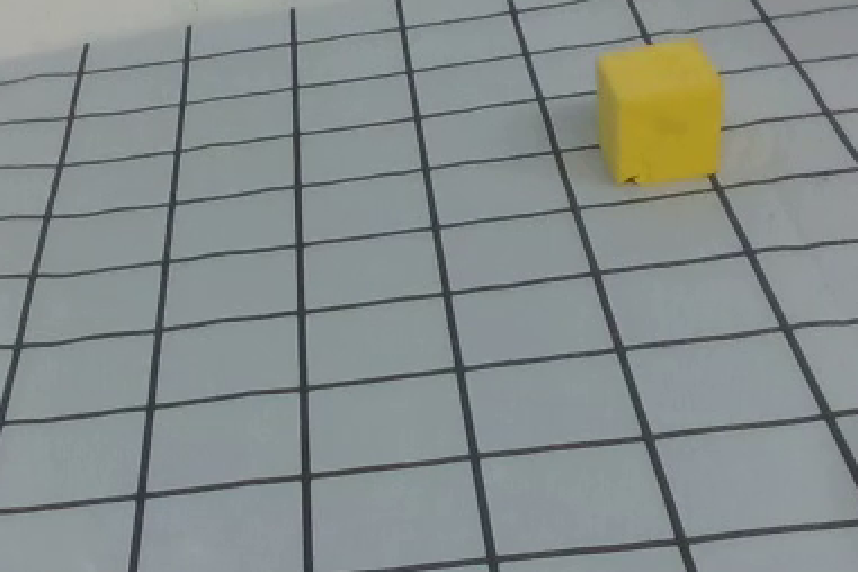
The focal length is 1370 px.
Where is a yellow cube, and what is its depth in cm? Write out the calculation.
Location: (660, 91)
Endpoints: (657, 46), (662, 181)
Size in pixels = sqrt((662 - 657)^2 + (181 - 46)^2) = 135 px
True size ≈ 4.7 cm
Depth = focal length * true size / size in pixels = 1370 * 4.7 / 135 = 47.7 cm
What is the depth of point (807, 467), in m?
0.371
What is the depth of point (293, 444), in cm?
40.7
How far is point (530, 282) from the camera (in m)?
0.454
